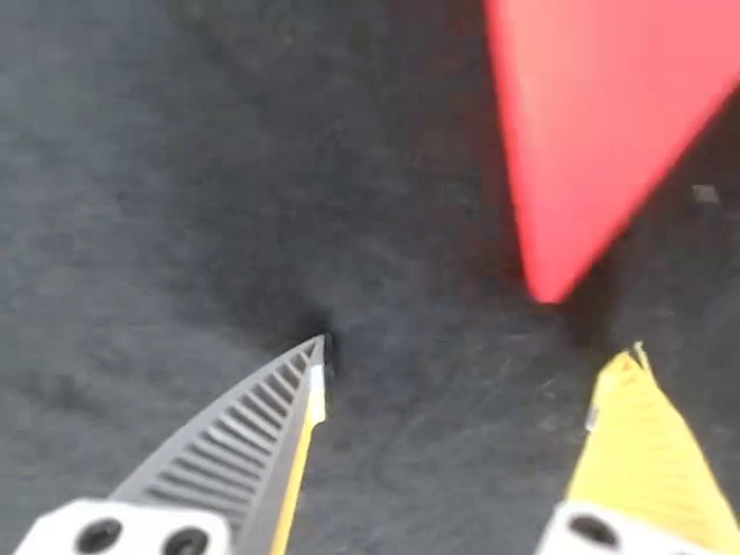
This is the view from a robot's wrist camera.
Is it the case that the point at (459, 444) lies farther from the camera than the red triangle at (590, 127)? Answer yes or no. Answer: yes
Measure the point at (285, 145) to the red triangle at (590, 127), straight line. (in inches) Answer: 2.2 inches
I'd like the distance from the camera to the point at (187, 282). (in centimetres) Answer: 10.9 centimetres
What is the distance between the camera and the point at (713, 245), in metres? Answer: 0.104 metres
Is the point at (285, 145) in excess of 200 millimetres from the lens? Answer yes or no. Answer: no
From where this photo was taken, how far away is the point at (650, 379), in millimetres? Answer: 106 millimetres
